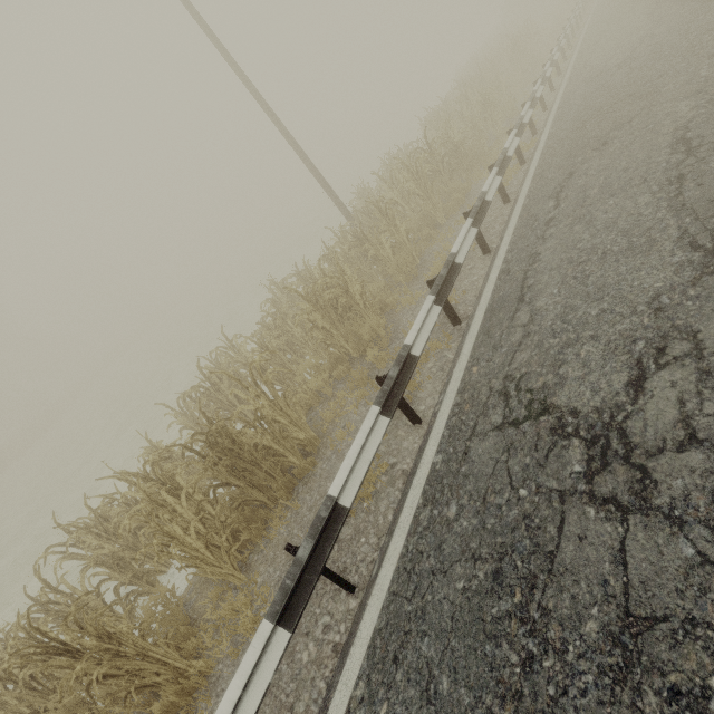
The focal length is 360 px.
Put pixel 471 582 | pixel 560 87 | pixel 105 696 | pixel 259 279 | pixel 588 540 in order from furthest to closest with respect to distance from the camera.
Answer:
pixel 259 279 → pixel 560 87 → pixel 105 696 → pixel 471 582 → pixel 588 540

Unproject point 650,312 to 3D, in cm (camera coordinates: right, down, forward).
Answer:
(282, -42, 343)

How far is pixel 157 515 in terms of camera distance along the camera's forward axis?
4332mm

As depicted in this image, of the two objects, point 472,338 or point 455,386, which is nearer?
point 455,386

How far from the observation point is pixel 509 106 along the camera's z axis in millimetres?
13023

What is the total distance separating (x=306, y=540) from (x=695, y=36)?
1222cm

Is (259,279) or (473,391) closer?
(473,391)

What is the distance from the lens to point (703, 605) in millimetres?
1927

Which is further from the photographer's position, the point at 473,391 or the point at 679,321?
the point at 473,391

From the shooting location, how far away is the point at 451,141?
10656 millimetres

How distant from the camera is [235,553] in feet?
16.0

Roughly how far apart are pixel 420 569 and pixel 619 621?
1439 millimetres

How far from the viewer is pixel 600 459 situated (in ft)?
9.13

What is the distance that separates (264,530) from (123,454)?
43.6 ft

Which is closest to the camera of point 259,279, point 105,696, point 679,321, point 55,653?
point 679,321

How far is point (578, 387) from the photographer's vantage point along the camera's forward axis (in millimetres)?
3354

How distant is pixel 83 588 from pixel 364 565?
15.6ft

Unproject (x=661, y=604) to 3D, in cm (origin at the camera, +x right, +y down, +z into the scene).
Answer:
(173, 140, 203)

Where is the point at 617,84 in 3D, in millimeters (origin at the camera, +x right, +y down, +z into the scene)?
(6180, -6471, 8469)

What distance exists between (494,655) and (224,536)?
3.22m

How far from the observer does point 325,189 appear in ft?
42.4

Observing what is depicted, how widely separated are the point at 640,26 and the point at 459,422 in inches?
576

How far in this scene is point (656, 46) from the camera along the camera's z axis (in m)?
8.63
